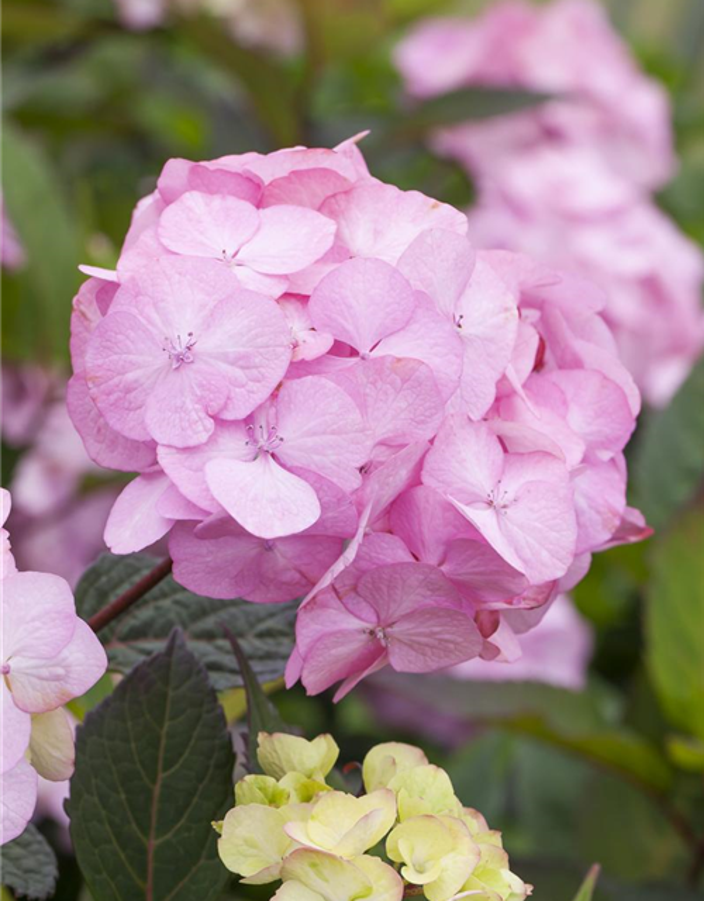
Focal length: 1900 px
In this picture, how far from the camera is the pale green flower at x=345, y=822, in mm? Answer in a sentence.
Measured from the camera, the pale green flower at x=345, y=822 is 412 millimetres away.
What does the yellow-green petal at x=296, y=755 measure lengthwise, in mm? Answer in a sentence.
Measured end to end, the yellow-green petal at x=296, y=755 is approximately 18 millimetres.
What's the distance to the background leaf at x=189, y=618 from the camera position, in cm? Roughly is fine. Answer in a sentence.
The background leaf at x=189, y=618 sits 51 centimetres from the camera.
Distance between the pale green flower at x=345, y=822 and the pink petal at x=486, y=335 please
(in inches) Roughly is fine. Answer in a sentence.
In the real scene, the pale green flower at x=345, y=822 and the pink petal at x=486, y=335 are separated by 5 inches, point to point.
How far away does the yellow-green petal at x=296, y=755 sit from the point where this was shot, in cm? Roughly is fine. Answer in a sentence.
Relative to the camera, the yellow-green petal at x=296, y=755 sits at a depth of 44 centimetres.
